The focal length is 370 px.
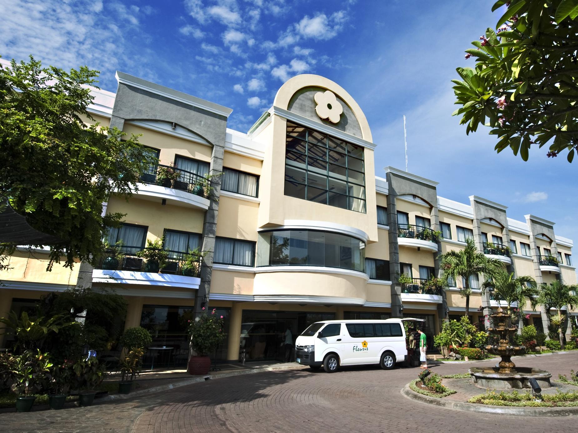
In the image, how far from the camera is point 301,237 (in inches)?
727

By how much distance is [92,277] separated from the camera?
1430 centimetres

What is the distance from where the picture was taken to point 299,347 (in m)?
16.2

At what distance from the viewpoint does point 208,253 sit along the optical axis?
56.5ft

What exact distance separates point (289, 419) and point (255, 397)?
8.62 feet

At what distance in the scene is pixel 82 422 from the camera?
24.9 feet

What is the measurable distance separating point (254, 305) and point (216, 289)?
263 centimetres

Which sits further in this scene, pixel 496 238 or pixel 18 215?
pixel 496 238

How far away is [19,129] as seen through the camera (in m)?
8.09

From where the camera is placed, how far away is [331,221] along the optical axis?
65.9ft

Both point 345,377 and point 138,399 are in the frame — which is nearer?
point 138,399

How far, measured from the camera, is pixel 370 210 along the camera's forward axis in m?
22.2

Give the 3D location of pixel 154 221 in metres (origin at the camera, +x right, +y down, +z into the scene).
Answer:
(-6.05, 0.21, 16.64)

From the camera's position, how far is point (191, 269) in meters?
16.1

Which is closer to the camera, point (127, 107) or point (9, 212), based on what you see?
point (9, 212)

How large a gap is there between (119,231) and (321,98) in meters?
13.6

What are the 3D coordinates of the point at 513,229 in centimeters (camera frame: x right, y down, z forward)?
(2046, 123, 3384)

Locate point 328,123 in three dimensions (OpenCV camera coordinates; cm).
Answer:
(234, -556, 2214)

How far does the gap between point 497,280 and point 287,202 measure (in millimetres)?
16125

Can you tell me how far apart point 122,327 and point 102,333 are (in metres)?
4.63

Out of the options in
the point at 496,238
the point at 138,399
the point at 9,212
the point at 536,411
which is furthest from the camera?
the point at 496,238

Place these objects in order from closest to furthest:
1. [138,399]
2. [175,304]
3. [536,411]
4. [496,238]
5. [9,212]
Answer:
[9,212] < [536,411] < [138,399] < [175,304] < [496,238]

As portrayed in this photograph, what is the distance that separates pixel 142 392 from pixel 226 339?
7.13 meters
